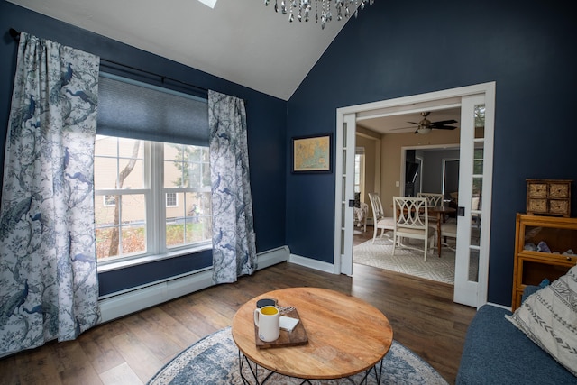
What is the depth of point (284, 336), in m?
1.25
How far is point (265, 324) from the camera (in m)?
1.23
